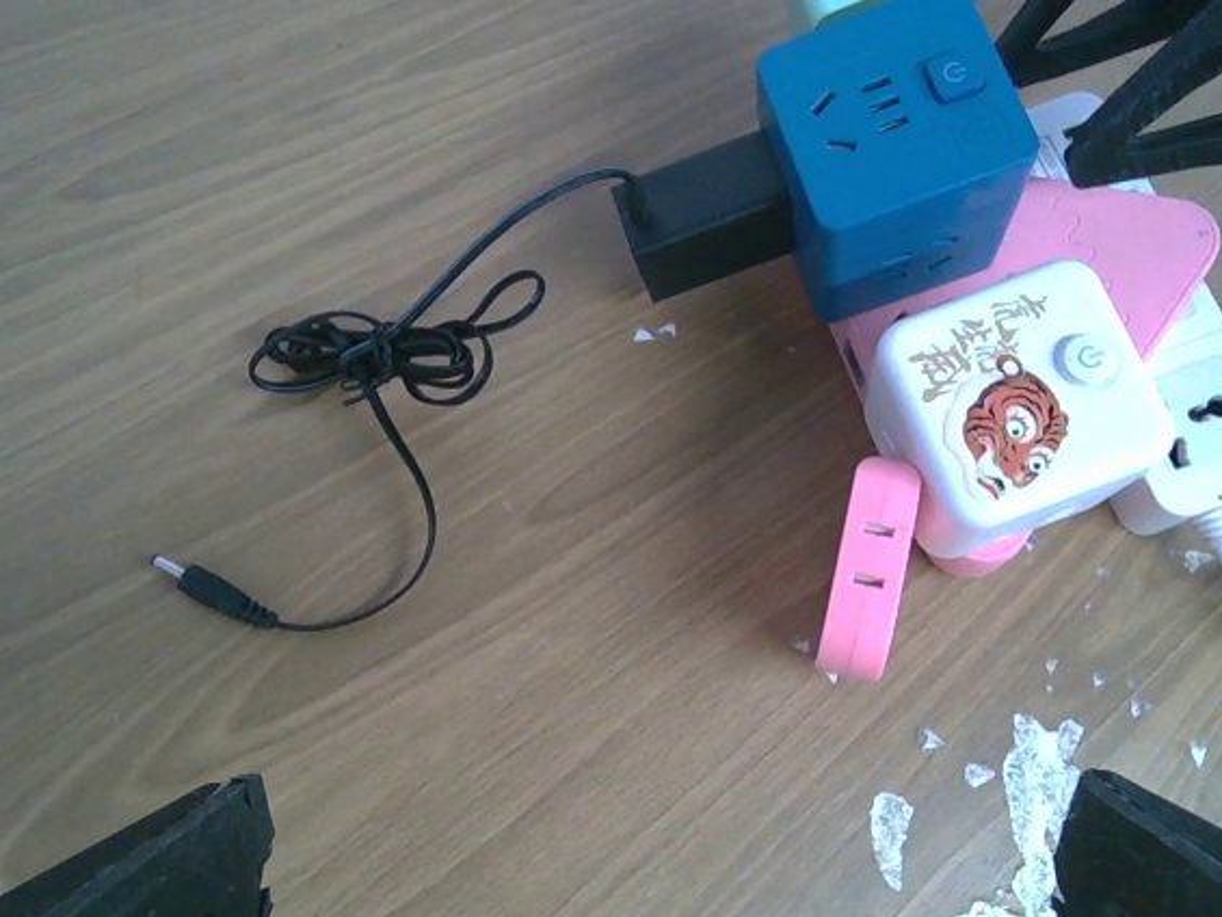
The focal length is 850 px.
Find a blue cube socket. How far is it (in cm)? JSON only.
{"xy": [900, 130], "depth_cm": 21.8}
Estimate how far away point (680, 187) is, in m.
0.244
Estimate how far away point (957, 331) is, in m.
0.207
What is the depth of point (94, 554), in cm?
22.6
